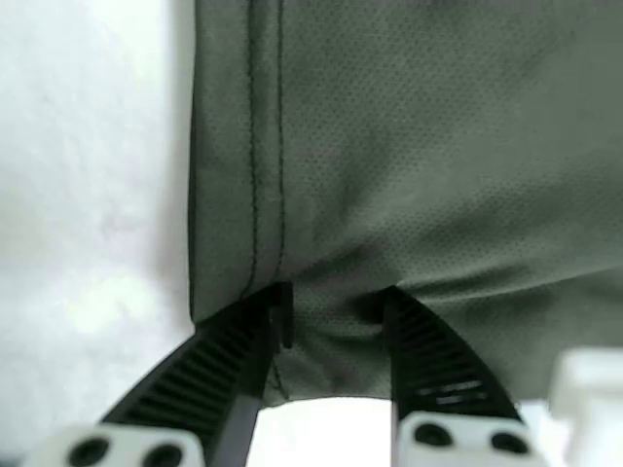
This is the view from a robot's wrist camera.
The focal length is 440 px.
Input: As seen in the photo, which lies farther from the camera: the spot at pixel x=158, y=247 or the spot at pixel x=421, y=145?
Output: the spot at pixel x=158, y=247
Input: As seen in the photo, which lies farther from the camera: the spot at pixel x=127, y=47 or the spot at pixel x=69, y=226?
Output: the spot at pixel x=69, y=226
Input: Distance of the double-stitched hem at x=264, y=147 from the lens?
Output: approximately 112 mm
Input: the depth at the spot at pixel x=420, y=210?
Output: approximately 121 mm
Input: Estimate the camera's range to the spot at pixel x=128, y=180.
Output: approximately 126 mm
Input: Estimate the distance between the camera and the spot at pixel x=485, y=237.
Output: approximately 126 mm
